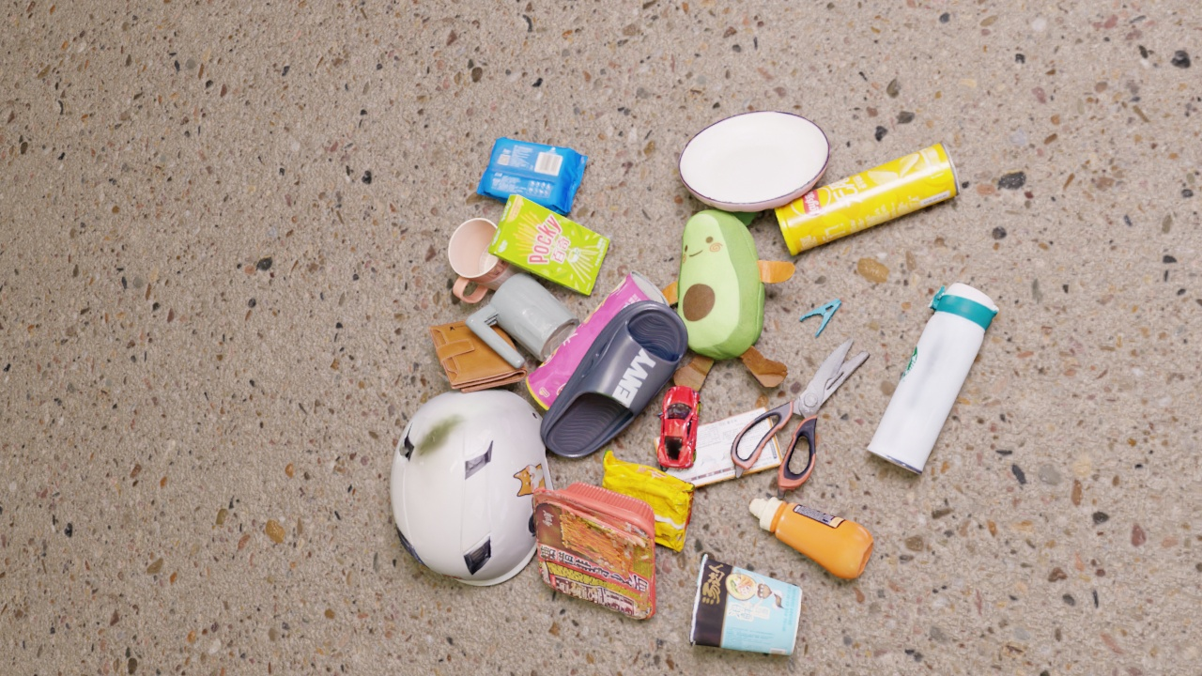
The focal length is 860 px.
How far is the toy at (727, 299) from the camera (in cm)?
109.9
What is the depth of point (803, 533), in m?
1.001
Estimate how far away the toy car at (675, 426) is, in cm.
109.5
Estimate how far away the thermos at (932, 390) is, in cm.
101.2
